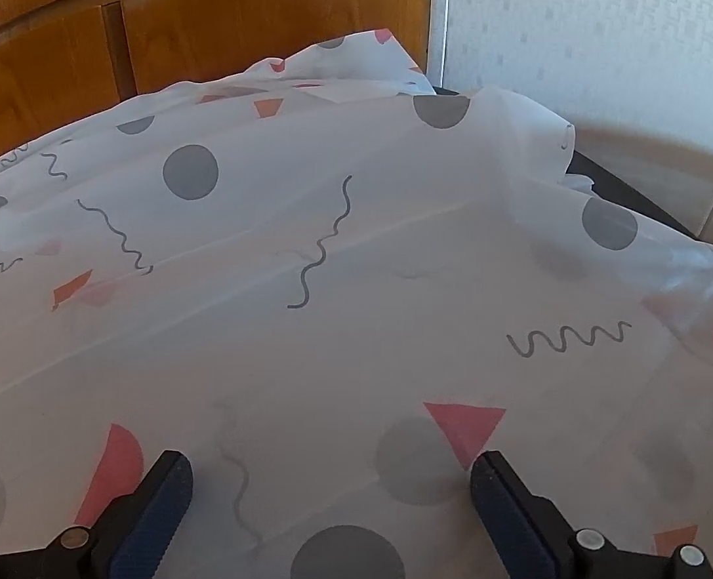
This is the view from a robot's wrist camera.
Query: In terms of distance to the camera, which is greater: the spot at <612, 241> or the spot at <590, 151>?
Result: the spot at <590, 151>
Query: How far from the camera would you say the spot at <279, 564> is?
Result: approx. 8.8 centimeters
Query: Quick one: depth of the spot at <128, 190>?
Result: approx. 19.6 centimeters
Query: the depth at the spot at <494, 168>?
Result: approx. 20.2 centimeters
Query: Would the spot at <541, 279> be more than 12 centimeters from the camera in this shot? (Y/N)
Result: Y
